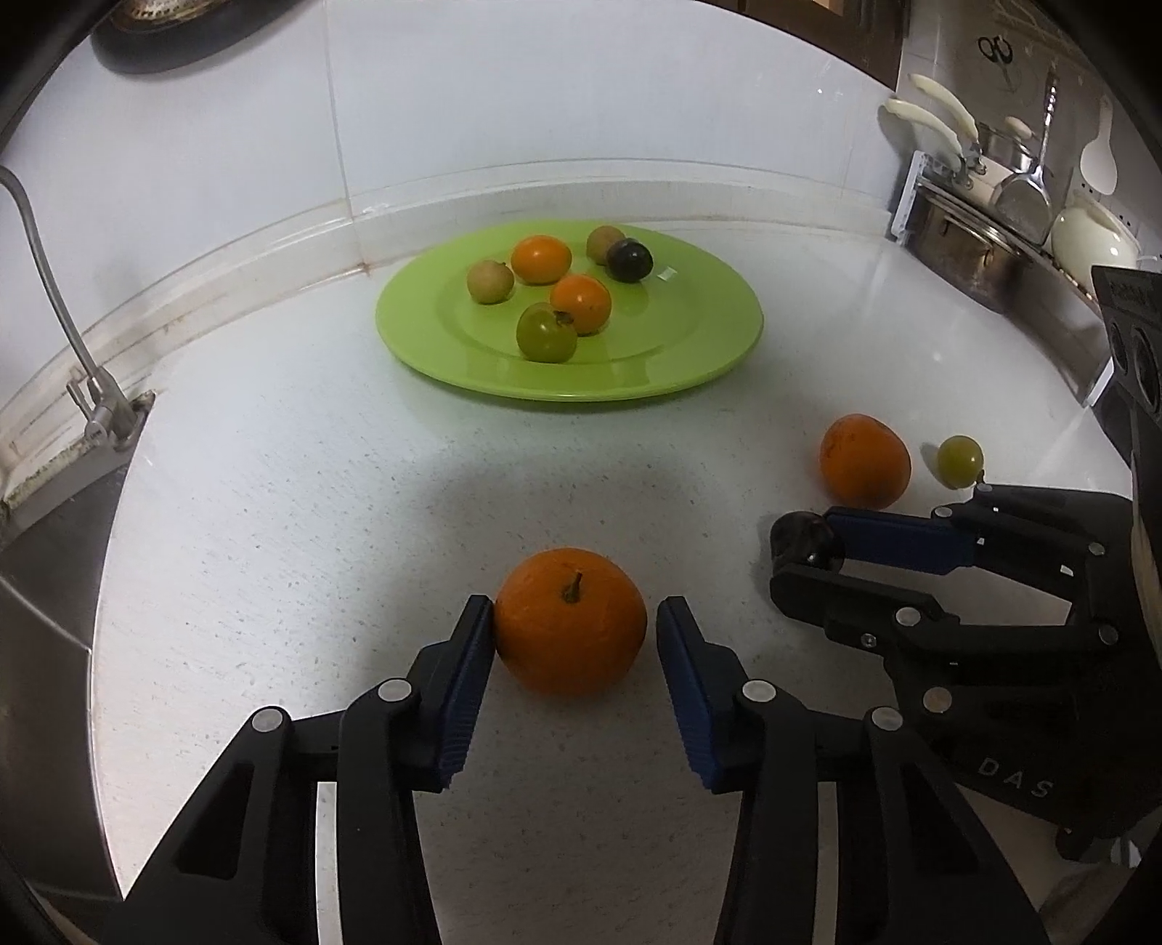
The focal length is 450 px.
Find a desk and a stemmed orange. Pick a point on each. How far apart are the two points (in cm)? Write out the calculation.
Desk: at (291, 524), depth ≈ 15.1 cm
Stemmed orange: at (571, 631), depth ≈ 9.8 cm
Gap in the image plane ≈ 11.3 cm
Depth gap = 15.1 − 9.8 = 5.3 cm
Straight-line distance = √(gap in the image plane² + depth gap²) = √(11.3² + 5.3²) = 12.5 cm
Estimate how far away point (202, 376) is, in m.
0.22
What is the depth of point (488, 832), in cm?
9.3
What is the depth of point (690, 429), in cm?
18.7
